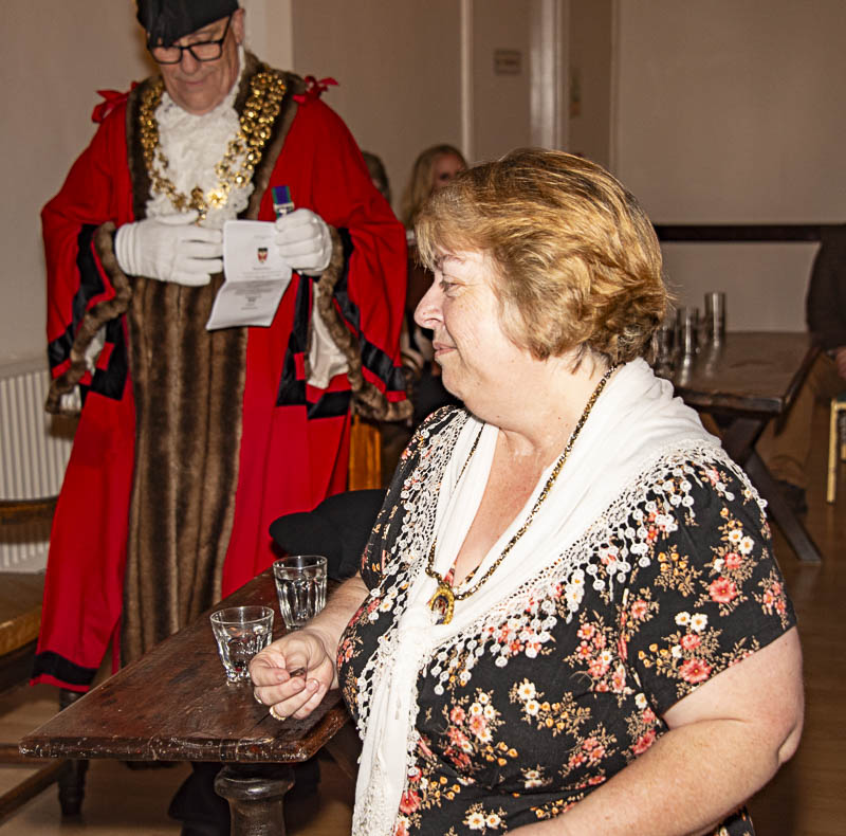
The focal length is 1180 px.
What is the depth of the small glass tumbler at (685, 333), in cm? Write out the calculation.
Opposite edges: (686, 307), (688, 358)
Physical span ≈ 20.7 cm
Span in pixels = √((688 − 686)² + (358 − 307)²) = 51 px
Depth = focal length × physical span / span in pixels = 1180 × 20.7 / 51 = 478.9 cm
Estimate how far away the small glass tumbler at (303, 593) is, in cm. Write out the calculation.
Opposite edges: (296, 555), (296, 629)
Physical span ≈ 11.0 cm
Span in pixels = 629 − 555 = 74 px
Depth = focal length × physical span / span in pixels = 1180 × 11.0 / 74 = 175.4 cm
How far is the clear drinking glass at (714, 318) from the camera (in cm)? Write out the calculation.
Opposite edges: (715, 291), (714, 345)
Physical span ≈ 24.2 cm
Span in pixels = √((715 − 714)² + (345 − 291)²) = 54 px
Depth = focal length × physical span / span in pixels = 1180 × 24.2 / 54 = 528.8 cm
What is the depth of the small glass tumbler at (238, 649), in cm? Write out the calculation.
Opposite edges: (240, 606), (240, 682)
Physical span ≈ 10.5 cm
Span in pixels = 682 − 606 = 76 px
Depth = focal length × physical span / span in pixels = 1180 × 10.5 / 76 = 163.0 cm
